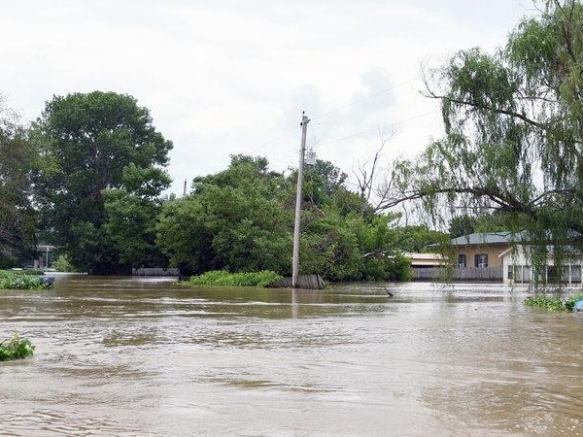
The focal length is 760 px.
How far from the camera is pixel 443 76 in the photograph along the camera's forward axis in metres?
24.9

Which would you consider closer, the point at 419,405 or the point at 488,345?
the point at 419,405

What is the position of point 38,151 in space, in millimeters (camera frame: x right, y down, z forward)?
(-14655, -3908, 44474)

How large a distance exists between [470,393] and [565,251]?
17355mm

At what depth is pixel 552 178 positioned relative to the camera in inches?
902

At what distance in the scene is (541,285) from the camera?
2361 cm

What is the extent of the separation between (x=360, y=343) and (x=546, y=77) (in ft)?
49.6

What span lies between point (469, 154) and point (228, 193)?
22191mm

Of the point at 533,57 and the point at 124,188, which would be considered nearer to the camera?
the point at 533,57

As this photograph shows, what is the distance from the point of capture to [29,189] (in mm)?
46546

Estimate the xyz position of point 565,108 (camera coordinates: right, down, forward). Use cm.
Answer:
(801, -323, 2211)

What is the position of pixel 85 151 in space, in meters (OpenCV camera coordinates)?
(-18.68, -6.11, 69.42)

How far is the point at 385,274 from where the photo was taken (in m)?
56.6

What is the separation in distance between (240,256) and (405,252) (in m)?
21.5

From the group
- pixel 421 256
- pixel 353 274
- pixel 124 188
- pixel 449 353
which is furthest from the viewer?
pixel 421 256

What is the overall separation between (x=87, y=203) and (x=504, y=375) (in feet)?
208

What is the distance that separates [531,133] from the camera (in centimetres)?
2355

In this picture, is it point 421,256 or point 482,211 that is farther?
point 421,256

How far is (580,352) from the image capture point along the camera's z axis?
10.8 meters

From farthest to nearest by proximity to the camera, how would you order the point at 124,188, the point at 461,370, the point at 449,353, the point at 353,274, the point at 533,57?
the point at 124,188 > the point at 353,274 > the point at 533,57 > the point at 449,353 > the point at 461,370

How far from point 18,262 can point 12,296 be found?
38.3 m

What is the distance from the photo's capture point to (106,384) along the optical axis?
7.77 m

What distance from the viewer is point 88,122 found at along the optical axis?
2761 inches
